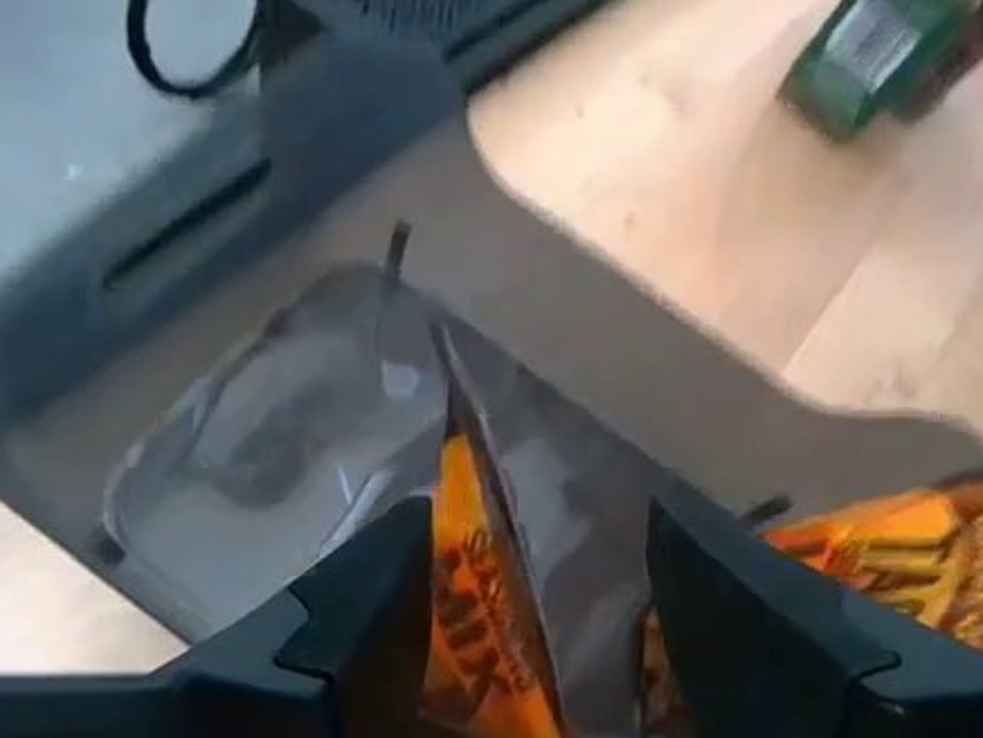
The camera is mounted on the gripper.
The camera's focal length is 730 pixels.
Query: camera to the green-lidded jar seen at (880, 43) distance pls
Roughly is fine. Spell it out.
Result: two hundred eighty-nine millimetres
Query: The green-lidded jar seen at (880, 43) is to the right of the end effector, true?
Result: yes
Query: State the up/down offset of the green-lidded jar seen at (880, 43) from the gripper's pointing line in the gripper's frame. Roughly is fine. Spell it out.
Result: up by ninety-five millimetres
